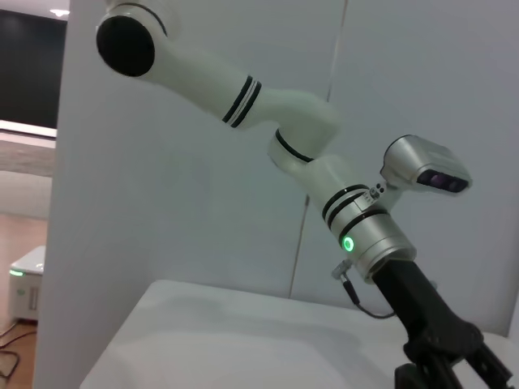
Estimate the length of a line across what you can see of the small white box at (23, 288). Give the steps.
Physical size ≈ 28.7 cm
Opposite edges: (20, 317), (28, 253)
Apparent size = √((28 − 20)² + (317 − 253)²) = 64 px
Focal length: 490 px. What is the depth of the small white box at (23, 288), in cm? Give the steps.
Depth = focal length × physical size ÷ apparent size = 490 × 28.7 ÷ 64 = 219.7 cm
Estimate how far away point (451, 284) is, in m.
0.813
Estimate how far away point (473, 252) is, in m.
0.804
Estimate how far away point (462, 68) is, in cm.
73.9
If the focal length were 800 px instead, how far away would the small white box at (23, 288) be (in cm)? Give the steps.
Depth = focal length × physical size ÷ apparent size = 800 × 28.7 ÷ 64 = 358.8 cm
